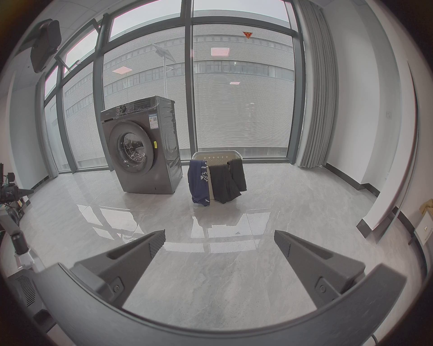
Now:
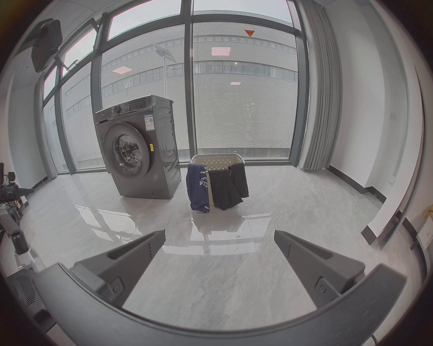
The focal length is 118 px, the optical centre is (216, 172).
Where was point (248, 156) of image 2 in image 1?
[248, 155]
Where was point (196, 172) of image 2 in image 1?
[197, 167]
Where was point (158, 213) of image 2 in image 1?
[161, 207]
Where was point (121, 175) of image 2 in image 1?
[125, 172]
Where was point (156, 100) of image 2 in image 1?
[159, 101]
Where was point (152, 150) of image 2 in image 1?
[156, 147]
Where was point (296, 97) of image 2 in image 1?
[293, 97]
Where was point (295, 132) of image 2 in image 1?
[292, 131]
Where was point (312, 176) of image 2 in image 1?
[309, 173]
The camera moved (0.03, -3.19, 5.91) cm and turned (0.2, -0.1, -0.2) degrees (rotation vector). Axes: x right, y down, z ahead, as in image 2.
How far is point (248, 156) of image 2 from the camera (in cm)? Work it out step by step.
Same point in image 1: (248, 155)
Lens distortion: small
Without the rotation = (248, 155) rotated by (-0.2, 0.1, 0.2) degrees = (248, 156)
Shift in x = 248 - 248 = 0 px, too small to triangulate
Estimated depth ~ 166.9 cm
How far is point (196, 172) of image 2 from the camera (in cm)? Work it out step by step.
Same point in image 1: (197, 167)
Lens distortion: small
Without the rotation = (197, 167) rotated by (-0.2, 0.1, 0.2) degrees = (197, 167)
Shift in y = 167 - 172 = -5 px, too small to triangulate
Estimated depth ~ 74.2 cm
